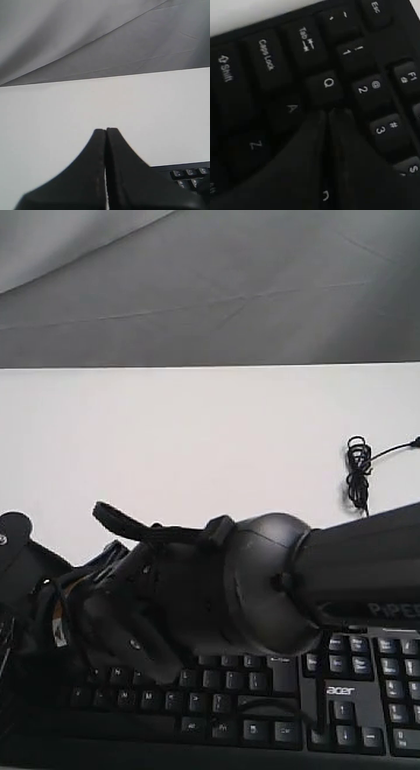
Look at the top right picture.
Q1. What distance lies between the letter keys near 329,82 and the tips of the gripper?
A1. 0.034 metres

